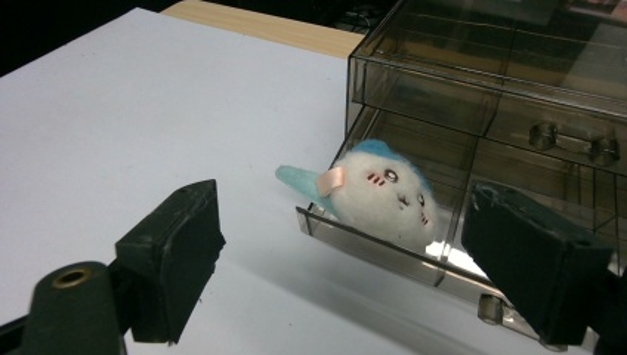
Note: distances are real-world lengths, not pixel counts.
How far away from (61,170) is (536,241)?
0.337 m

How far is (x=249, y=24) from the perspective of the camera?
46.9 centimetres

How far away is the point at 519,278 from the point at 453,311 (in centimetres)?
13.3

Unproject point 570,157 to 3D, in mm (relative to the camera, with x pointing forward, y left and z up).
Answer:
(152, -123, 9)

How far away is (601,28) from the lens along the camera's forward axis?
0.730 feet

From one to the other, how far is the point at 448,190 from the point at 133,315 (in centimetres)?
22.2

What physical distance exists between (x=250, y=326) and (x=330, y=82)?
24.7 centimetres

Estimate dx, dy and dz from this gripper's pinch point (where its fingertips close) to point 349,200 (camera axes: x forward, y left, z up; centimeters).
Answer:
(4.3, -0.9, -0.5)

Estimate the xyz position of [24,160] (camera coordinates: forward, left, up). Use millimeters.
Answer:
(286, 258, 15)

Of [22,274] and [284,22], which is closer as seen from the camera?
[22,274]

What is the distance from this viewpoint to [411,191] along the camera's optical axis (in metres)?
0.162

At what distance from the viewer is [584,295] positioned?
0.064 meters

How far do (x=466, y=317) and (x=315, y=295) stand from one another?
8.9 centimetres

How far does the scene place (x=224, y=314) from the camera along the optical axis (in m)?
0.194

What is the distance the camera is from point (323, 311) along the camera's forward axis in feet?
0.633

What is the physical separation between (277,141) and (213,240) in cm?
20.5

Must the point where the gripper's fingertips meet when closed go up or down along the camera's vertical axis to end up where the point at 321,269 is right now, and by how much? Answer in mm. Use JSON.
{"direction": "down", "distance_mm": 54}

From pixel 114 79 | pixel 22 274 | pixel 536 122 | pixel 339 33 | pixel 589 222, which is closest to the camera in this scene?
pixel 536 122

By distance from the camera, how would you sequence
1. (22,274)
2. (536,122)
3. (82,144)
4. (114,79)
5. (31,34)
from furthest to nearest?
(31,34) > (114,79) > (82,144) > (22,274) > (536,122)

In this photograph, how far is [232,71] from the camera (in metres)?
0.359

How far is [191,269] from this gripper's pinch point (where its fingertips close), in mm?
55

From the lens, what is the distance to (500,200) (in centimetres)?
8.2

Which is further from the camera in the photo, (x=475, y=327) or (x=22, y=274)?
(x=22, y=274)

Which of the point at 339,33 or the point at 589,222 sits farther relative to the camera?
the point at 339,33

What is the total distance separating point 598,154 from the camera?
0.482ft

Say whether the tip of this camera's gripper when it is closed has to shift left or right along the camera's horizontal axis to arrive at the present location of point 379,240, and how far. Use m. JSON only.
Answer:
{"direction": "right", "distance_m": 0.023}

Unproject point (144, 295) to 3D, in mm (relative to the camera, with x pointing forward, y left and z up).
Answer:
(65, 34, -24)
